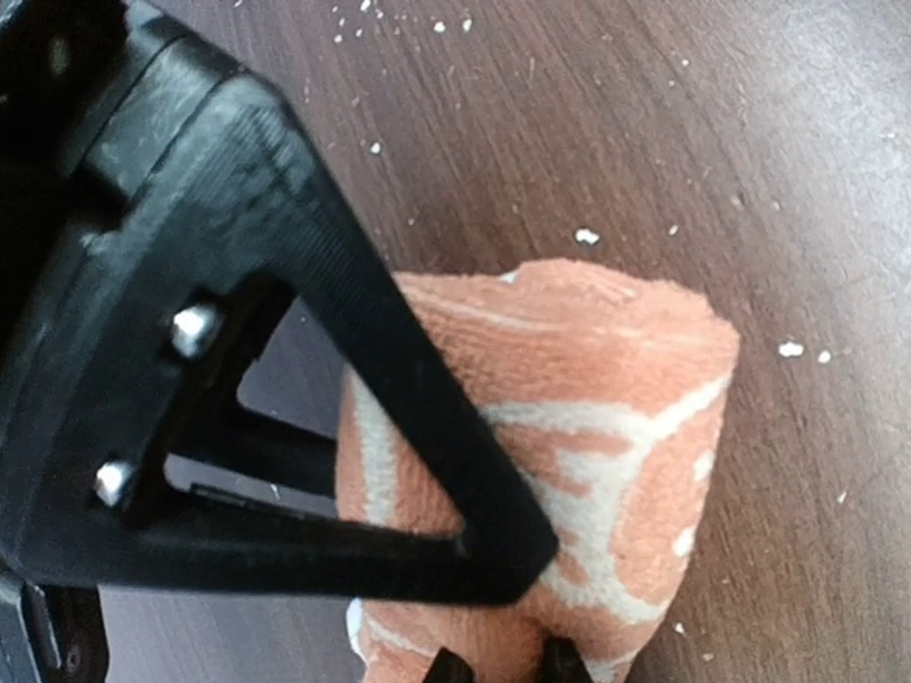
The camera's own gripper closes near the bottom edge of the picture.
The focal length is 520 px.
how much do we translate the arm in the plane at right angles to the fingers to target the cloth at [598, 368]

right: 0.5 in; up: 2.4 in

